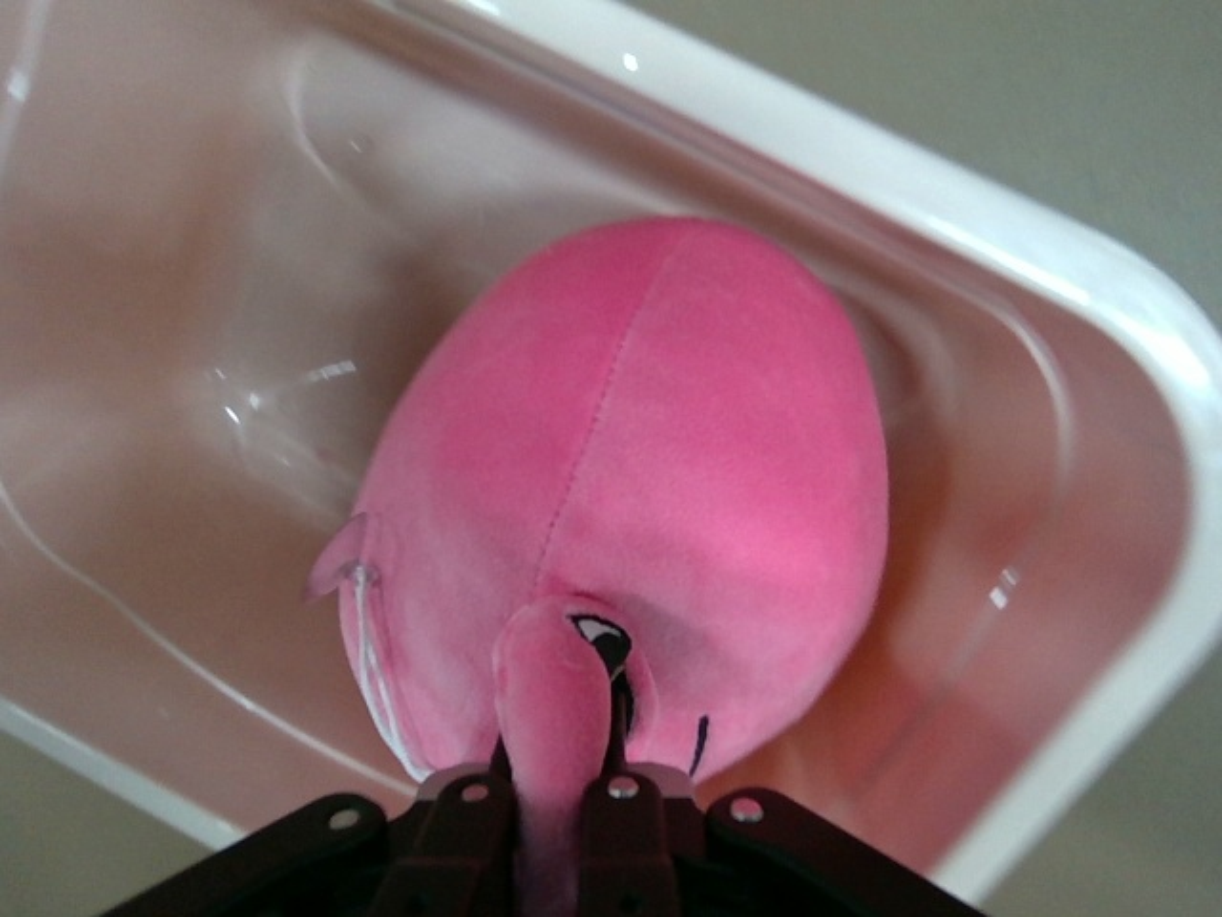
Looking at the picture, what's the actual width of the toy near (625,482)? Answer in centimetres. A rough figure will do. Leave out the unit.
15
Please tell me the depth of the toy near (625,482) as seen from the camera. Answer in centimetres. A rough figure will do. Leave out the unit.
16
